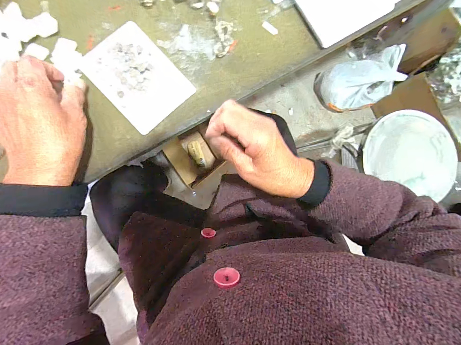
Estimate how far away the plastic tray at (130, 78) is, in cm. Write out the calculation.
Edges: (102, 41), (170, 114)
Real size ≈ 13.6 cm
Apparent size = sqrt((170 - 102)^2 + (114 - 41)^2) = 100 px
Focal length ≈ 210 px
Depth = focal length * real size / apparent size = 210 * 13.6 / 100 = 28.6 cm
